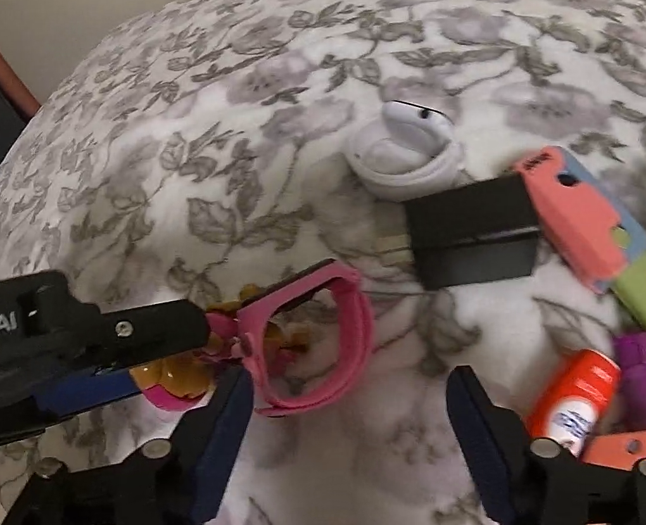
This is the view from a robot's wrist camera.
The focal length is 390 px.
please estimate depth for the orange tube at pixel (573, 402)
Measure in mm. around 107 millimeters
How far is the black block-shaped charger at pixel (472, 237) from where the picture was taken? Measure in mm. around 131 millimeters
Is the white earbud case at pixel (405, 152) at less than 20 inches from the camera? yep
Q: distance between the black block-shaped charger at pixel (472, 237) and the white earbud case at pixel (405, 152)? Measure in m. around 0.092 meters
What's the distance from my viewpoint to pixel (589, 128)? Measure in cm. around 17.4 centimeters
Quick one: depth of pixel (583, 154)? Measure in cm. around 16.8 centimeters
